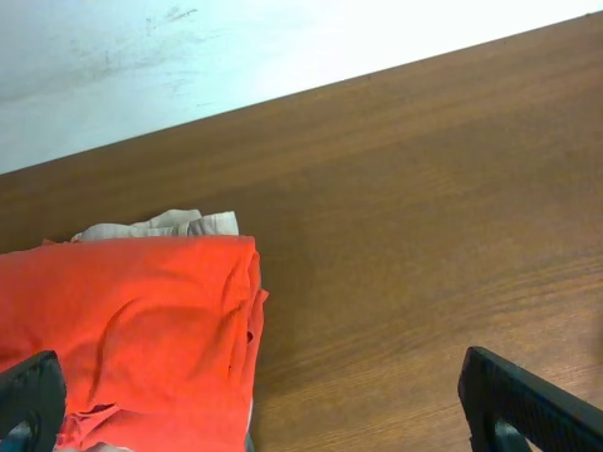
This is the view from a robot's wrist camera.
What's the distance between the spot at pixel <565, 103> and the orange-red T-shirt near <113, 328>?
Going straight from the spot at pixel <565, 103> to the orange-red T-shirt near <113, 328> covers 65.9 cm.
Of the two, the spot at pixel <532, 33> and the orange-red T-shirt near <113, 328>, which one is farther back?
As for the spot at pixel <532, 33> and the orange-red T-shirt near <113, 328>, the farther away is the spot at pixel <532, 33>.
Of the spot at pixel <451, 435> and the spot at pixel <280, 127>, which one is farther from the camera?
For the spot at pixel <280, 127> versus the spot at pixel <451, 435>, the deeper object is the spot at pixel <280, 127>.
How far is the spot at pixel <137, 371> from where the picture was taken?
Along the camera's viewing axis, the spot at pixel <137, 371> is 30.0 cm out.
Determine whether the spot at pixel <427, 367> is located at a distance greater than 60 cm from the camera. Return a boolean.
false
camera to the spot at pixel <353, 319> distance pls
The spot at pixel <353, 319> is at a depth of 46.5 cm.
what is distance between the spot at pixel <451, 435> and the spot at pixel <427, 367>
As the crow flies, the spot at pixel <451, 435> to the spot at pixel <427, 367> is 6.5 cm.
